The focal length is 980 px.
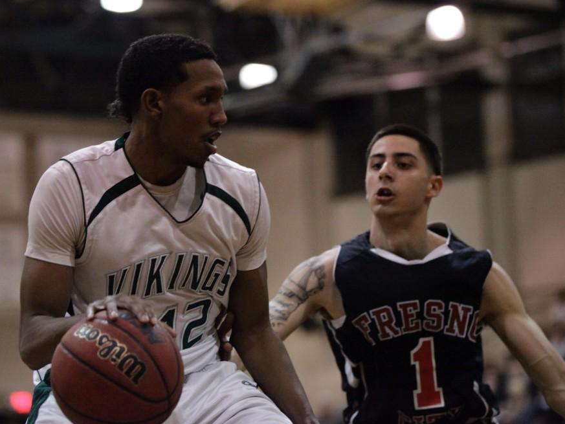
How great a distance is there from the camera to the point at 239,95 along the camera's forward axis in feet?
55.6

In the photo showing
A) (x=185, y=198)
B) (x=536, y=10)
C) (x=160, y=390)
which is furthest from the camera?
(x=536, y=10)

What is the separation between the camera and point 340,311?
185 inches

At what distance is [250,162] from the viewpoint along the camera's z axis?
2082cm

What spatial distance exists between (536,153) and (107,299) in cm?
1442

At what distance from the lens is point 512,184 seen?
55.1ft

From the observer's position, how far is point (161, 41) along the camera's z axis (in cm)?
336

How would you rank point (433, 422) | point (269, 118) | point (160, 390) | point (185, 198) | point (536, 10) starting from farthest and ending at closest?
1. point (269, 118)
2. point (536, 10)
3. point (433, 422)
4. point (185, 198)
5. point (160, 390)

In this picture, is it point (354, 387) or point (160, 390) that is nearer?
point (160, 390)

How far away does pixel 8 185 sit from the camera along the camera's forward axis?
18.4m

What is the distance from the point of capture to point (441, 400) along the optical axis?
4.52 metres

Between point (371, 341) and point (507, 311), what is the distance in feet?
2.16

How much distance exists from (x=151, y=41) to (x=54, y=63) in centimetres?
1576

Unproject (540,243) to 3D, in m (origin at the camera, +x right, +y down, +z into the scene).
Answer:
(4.31, 0.53, 16.32)

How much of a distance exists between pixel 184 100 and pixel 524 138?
14163mm

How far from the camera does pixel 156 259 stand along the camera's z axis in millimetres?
3353

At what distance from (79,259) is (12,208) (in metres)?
15.7

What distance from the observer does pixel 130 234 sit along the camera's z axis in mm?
3322

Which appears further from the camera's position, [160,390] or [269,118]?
[269,118]

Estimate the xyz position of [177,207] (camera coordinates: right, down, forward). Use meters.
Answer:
(-0.37, -0.02, 3.44)

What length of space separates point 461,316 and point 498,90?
13.0 meters

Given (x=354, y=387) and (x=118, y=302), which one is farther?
(x=354, y=387)

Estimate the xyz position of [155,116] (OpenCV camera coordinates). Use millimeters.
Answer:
(-431, -323, 3331)
